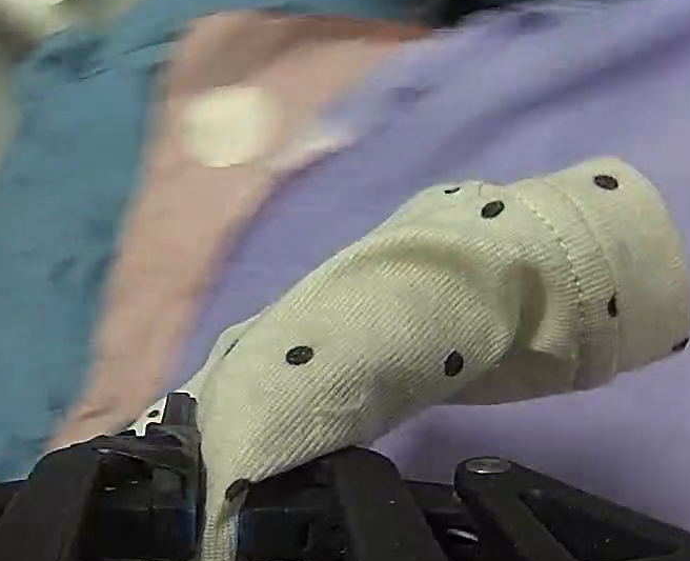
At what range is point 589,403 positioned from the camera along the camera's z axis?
0.348 meters

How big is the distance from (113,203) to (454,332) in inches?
25.51

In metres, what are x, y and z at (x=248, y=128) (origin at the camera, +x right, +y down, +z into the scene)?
(-0.081, -0.129, 0.656)

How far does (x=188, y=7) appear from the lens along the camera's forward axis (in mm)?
714

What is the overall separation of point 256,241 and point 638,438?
0.346 meters

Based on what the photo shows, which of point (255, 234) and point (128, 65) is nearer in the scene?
point (255, 234)

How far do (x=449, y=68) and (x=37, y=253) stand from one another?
1.535 ft

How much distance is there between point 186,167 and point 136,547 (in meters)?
0.610

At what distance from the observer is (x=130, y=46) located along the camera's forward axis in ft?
2.462

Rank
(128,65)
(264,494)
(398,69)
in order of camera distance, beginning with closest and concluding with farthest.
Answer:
(264,494) → (398,69) → (128,65)

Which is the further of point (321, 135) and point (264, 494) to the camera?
point (321, 135)

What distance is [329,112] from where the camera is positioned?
0.585m

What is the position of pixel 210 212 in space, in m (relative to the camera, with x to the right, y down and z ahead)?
(-0.111, -0.057, 0.643)

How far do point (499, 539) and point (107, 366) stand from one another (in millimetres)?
599

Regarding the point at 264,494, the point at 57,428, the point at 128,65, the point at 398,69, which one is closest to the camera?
the point at 264,494

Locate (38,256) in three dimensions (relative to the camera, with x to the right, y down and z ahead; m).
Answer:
(-0.308, -0.022, 0.750)

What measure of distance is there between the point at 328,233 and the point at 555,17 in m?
0.208

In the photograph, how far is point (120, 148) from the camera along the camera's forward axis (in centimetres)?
72.5

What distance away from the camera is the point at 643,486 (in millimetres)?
311

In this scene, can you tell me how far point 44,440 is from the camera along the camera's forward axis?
0.630m

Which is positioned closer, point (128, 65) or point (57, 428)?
point (57, 428)

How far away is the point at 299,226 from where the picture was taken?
558 mm

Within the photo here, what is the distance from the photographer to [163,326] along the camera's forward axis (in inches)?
24.57
